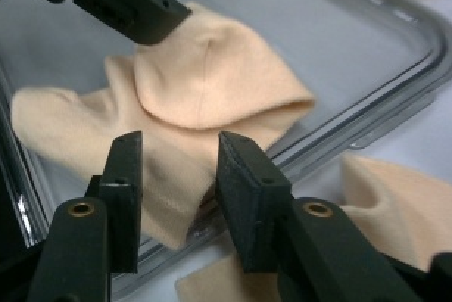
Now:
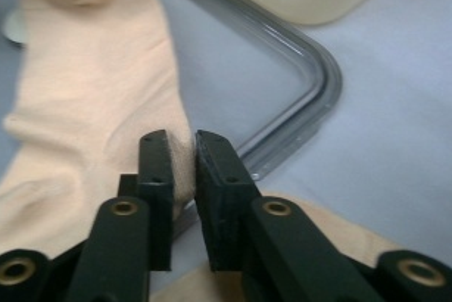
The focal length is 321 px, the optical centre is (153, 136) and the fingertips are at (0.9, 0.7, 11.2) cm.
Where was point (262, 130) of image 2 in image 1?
[359, 103]
